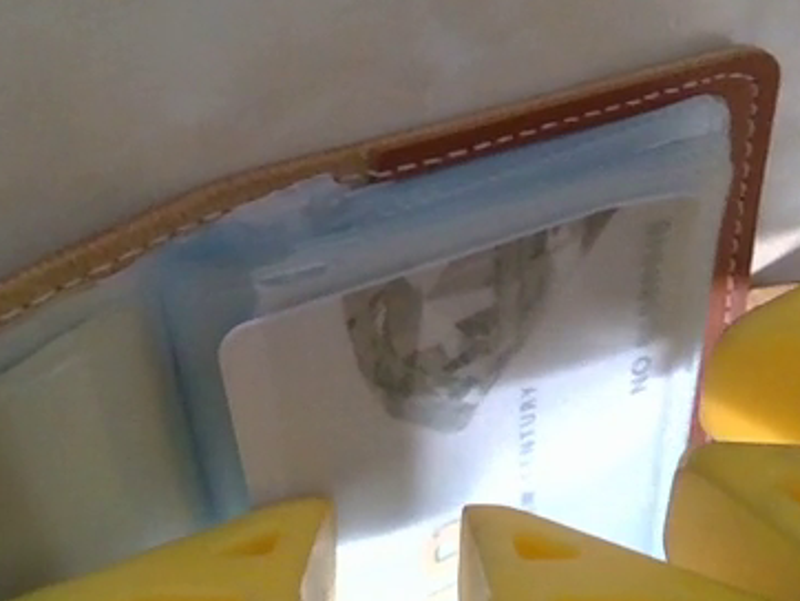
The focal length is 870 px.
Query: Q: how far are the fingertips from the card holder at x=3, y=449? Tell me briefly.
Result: 0.041 m.
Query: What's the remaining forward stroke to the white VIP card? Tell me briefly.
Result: The white VIP card is 0.010 m ahead.
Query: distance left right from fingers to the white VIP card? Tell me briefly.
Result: From here, 0.013 m to the right.
